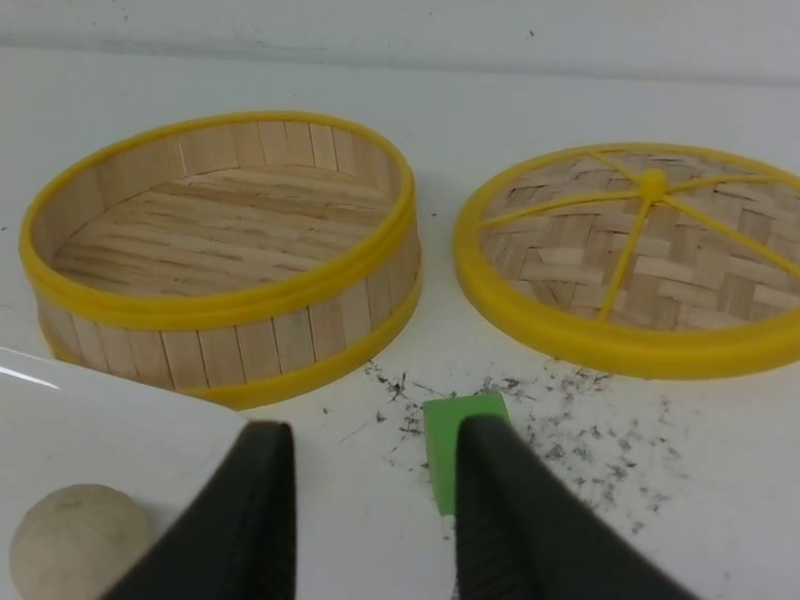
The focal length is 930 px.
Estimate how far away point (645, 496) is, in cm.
39.0
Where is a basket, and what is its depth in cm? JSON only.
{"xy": [219, 241], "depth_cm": 55.5}
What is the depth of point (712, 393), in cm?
43.8
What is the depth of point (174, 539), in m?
0.087
